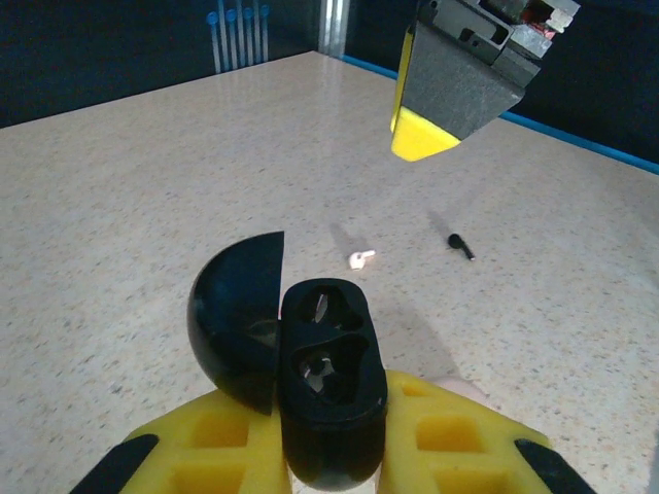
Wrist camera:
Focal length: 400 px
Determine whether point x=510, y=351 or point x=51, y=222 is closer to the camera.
point x=510, y=351

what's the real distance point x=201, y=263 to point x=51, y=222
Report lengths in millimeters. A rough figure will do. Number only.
154

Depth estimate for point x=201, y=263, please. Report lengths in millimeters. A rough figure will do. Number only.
346

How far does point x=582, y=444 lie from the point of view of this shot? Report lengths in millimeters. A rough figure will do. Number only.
253

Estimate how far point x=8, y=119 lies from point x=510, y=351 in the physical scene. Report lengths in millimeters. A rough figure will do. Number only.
624

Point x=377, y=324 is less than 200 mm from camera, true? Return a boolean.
False

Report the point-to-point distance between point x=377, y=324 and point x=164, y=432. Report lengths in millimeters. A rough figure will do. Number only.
260

